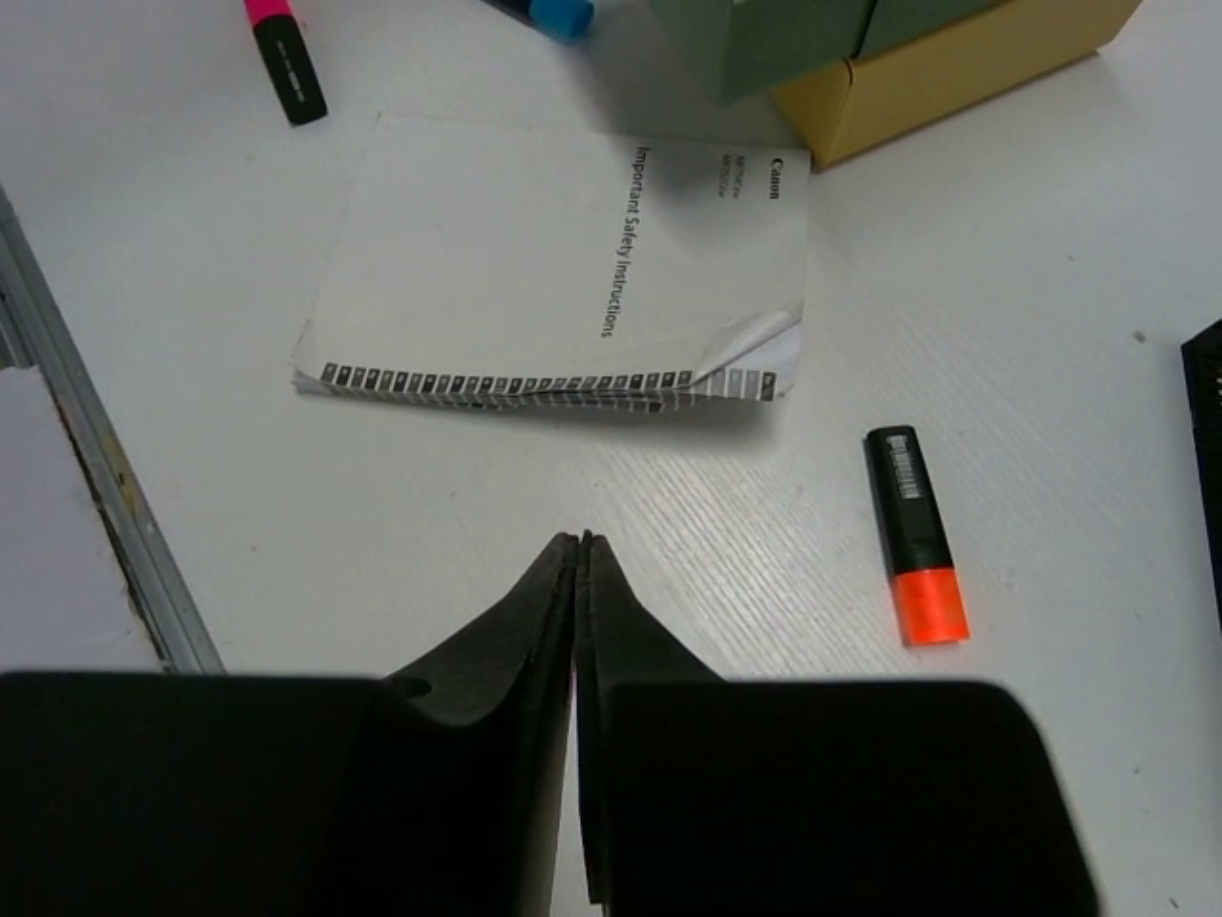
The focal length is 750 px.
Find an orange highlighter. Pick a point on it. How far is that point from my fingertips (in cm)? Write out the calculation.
Where the fingertips would meet: pixel (579, 553), depth: about 14.9 cm
Orange highlighter: pixel (923, 577), depth: about 34.0 cm
Forward = object depth - fingertip depth = 34.0 - 14.9 = 19.1 cm
Right of the fingertips: about 14.8 cm
Down from the fingertips: about 3.3 cm
Straight-line distance = sqrt(forward^2 + right^2 + down^2) = sqrt(19.1^2 + 14.8^2 + 3.3^2) = 24.4 cm
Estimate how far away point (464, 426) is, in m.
0.386
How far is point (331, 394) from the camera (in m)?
0.393
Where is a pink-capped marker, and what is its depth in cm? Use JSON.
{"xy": [302, 86], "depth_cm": 44.7}
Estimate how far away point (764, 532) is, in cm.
36.4
